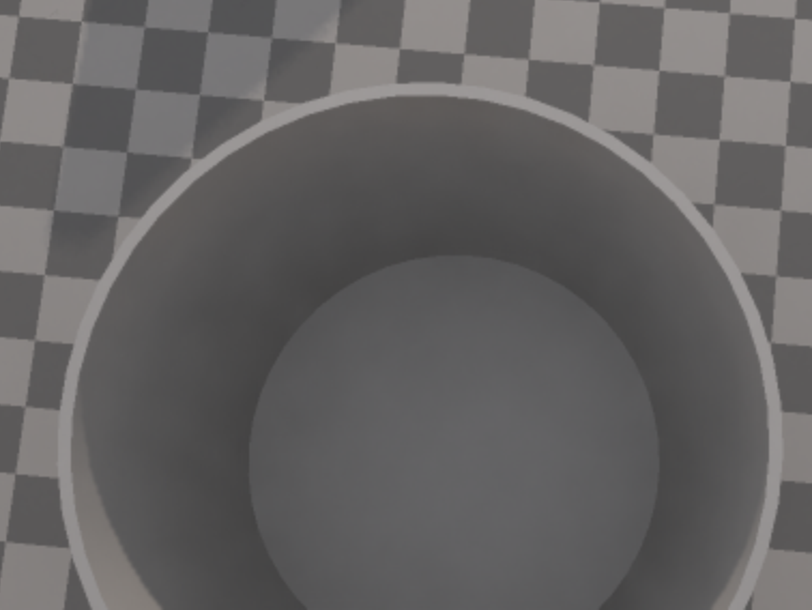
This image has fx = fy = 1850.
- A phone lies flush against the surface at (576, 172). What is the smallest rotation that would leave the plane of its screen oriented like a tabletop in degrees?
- roughly 82°
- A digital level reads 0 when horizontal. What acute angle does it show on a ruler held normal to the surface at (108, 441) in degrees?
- roughly 6°
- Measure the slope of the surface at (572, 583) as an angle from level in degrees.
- roughly 0°
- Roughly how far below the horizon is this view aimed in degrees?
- roughly 81°
